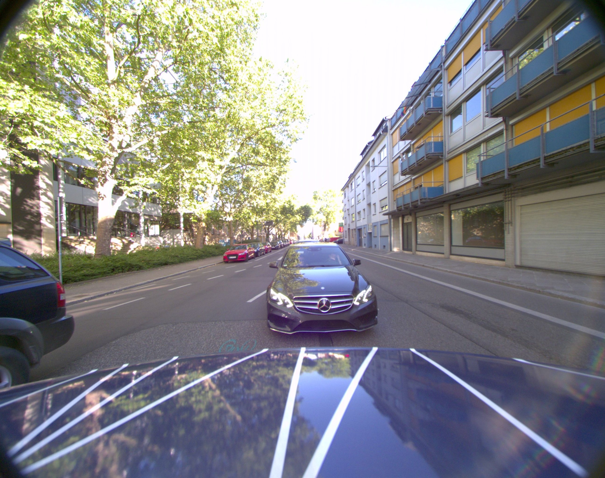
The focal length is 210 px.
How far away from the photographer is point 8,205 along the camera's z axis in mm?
11985

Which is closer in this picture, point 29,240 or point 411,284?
point 411,284

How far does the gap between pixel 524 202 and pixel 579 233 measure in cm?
212

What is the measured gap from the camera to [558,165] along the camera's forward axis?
6132 millimetres

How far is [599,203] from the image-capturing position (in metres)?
6.31

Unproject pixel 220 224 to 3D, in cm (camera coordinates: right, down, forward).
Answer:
(-1997, -409, 5128)

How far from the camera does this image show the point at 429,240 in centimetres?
1679

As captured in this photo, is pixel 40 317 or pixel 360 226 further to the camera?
pixel 360 226

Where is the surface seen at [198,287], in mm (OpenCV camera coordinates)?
(-4086, 1766, 8212)

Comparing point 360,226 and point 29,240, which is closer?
point 29,240

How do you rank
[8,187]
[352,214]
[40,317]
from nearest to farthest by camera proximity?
[40,317]
[8,187]
[352,214]

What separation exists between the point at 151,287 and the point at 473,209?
616 inches

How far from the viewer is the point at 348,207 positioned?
4396cm

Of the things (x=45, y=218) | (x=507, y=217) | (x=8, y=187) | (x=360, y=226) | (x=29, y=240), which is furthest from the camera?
(x=360, y=226)

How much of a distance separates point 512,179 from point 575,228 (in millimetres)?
2352

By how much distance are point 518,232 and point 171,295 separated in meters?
13.5

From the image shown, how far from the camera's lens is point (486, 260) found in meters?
10.3

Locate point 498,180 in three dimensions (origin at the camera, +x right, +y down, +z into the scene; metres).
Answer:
(7.31, -2.27, 7.96)

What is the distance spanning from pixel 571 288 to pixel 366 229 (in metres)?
24.6

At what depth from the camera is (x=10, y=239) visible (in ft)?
39.5

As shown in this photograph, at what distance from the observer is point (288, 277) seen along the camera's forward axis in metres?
4.30

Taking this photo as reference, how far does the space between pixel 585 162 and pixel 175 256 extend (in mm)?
19174

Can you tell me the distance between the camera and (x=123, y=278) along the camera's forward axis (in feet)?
32.7
